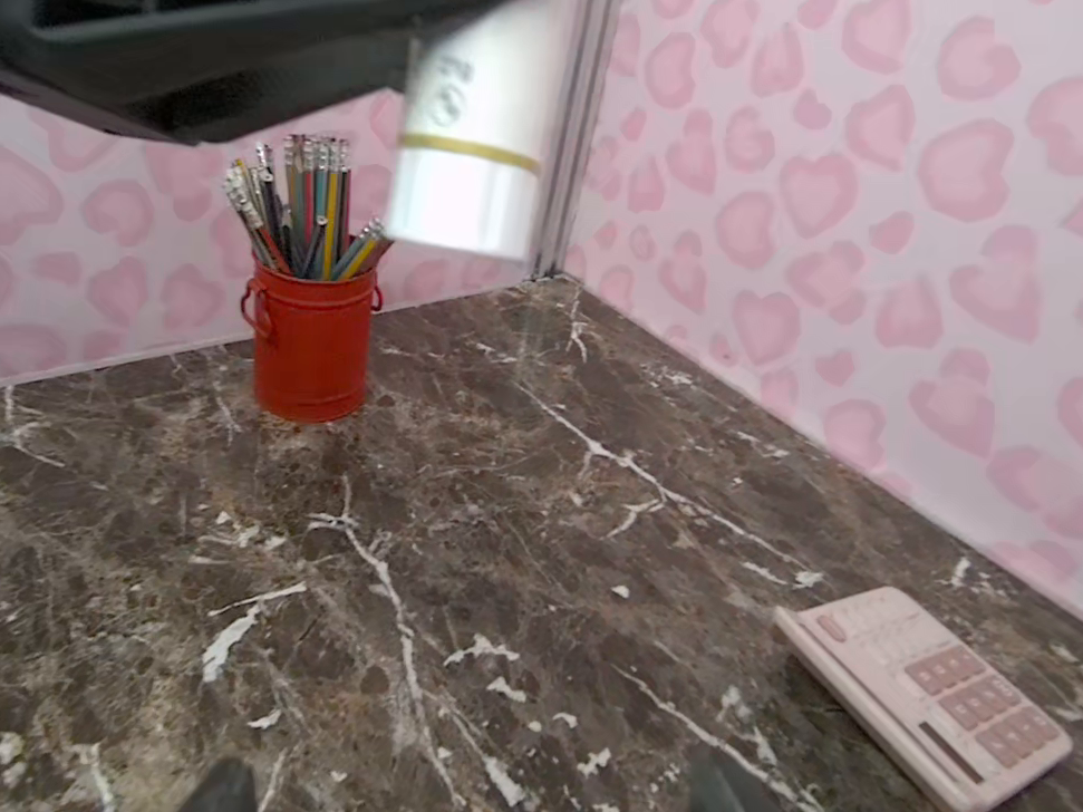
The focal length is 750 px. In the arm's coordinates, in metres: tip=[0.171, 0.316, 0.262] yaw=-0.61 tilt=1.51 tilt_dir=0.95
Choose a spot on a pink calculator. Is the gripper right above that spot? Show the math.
Pink calculator: pixel (922, 698)
Going straight down, the gripper lands: below the picture
Offset right in the picture ≈ 0.291 m
Offset up in the picture ≈ 0.198 m
Picture right, in the arm's axes = (cos(yaw), sin(yaw)) = (cos(-0.61), sin(-0.61)) = (0.820, -0.573)
Picture up, in the arm's axes = (-sin(yaw), cos(yaw)) = (0.573, 0.820)
Move = offset right · picture right + offset up · picture up = 0.291 · (0.820, -0.573) + 0.198 · (0.573, 0.820) = (0.352, -0.004) m
Goal = tip + move = (0.171, 0.316) + (0.352, -0.004) = (0.523, 0.312) m
Distance to move = √(0.352² + (-0.004)²) = 0.352 m
Lined up (within 0.02 m)? 0.352 ≥ 0.02, so no
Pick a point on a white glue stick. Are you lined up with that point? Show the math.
White glue stick: pixel (483, 104)
Going straight down, the gripper lands: below the picture
Offset right in the picture ≈ -0.004 m
Offset up in the picture ≈ 0.060 m
Picture right, in the arm's axes = (cos(yaw), sin(yaw)) = (cos(-0.61), sin(-0.61)) = (0.820, -0.573)
Picture up, in the arm's axes = (-sin(yaw), cos(yaw)) = (0.573, 0.820)
Move = offset right · picture right + offset up · picture up = -0.004 · (0.820, -0.573) + 0.060 · (0.573, 0.820) = (0.031, 0.051) m
Goal = tip + move = (0.171, 0.316) + (0.031, 0.051) = (0.202, 0.367) m
Distance to move = √(0.031² + 0.051²) = 0.060 m
Lined up (within 0.02 m)? 0.060 ≥ 0.02, so no
